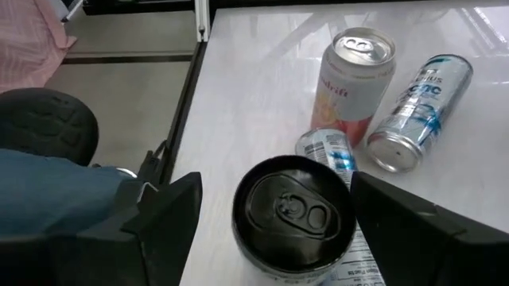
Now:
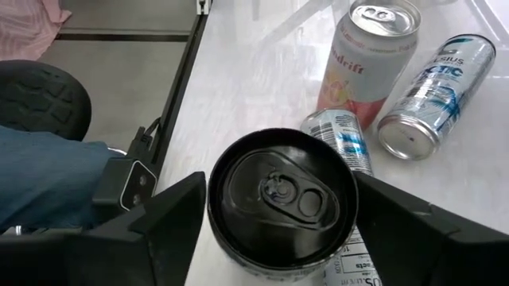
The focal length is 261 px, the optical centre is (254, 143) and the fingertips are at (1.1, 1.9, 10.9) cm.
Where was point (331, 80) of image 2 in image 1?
[321, 102]
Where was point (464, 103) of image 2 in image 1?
[445, 118]
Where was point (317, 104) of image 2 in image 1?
[311, 122]
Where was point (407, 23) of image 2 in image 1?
[385, 51]
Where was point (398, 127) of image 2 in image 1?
[385, 143]
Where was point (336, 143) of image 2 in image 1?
[327, 160]
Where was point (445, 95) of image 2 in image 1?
[426, 112]
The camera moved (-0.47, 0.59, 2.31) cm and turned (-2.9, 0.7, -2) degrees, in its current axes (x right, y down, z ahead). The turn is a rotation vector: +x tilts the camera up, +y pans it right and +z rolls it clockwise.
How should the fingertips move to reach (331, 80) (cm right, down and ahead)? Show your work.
Same point in image 1: (321, 102)
Lens distortion: small
Corrected for the turn = (321, 102) rotated by (2.9, -0.7, 2) degrees = (320, 91)
Parallax in x = 320 − 331 = -11 px
Pixels from centre = 320 − 254 = 66 px
Depth = (focal length × move right − pixels from centre × move ahead) / parallax = (261 × (-0.47) − 66 × 2.31) / (-11) = (-122.67 − 152.46) / (-11) = -275.13 / (-11) = 25.0 cm
Right of the camera = (x − centre x) × depth / focal length = (331 − 254) × 25.0 / 261 = 7.4 cm
Down from the camera = (y − centre y) × depth / focal length = (80 − 143) × 25.0 / 261 = -6.0 cm
Offset = (right, down, depth) − fingertips = (7.4, -6.0, 25.0) − (1.1, 1.9, 10.9) = (6.3, -7.9, 14.1) cm
Between the fingers? no
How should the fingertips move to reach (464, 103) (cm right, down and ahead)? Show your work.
Same point in image 1: (445, 118)
Lens distortion: small
Corrected for the turn = (445, 118) rotated by (2.9, -0.7, 2) degrees = (442, 112)
Parallax in x = 442 − 464 = -22 px
Pixels from centre = 442 − 254 = 188 px
Depth = (focal length × move right − pixels from centre × move ahead) / parallax = (261 × (-0.47) − 188 × 2.31) / (-22) = (-122.67 − 434.28) / (-22) = -556.95 / (-22) = 25.3 cm
Right of the camera ≈ 20.6 cm
Down from the camera ≈ -3.9 cm
Offset = (right, down, depth) − fingertips = (20.6, -3.9, 25.3) − (1.1, 1.9, 10.9) = (19.5, -5.8, 14.4) cm
Between the fingers? no
